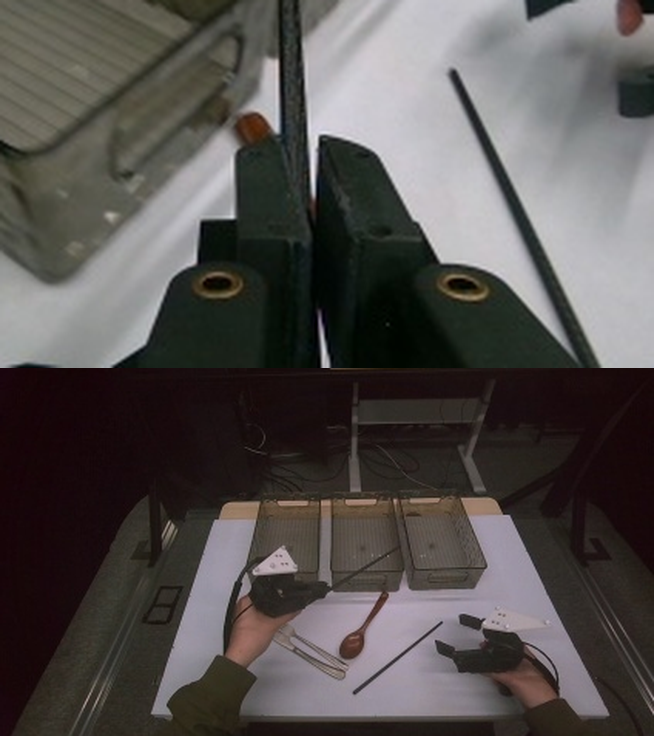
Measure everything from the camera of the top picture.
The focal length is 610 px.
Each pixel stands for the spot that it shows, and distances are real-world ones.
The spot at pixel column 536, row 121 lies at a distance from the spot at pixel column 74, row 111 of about 242 millimetres.
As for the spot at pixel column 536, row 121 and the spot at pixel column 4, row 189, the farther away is the spot at pixel column 536, row 121.
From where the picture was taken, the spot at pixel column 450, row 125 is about 330 millimetres away.
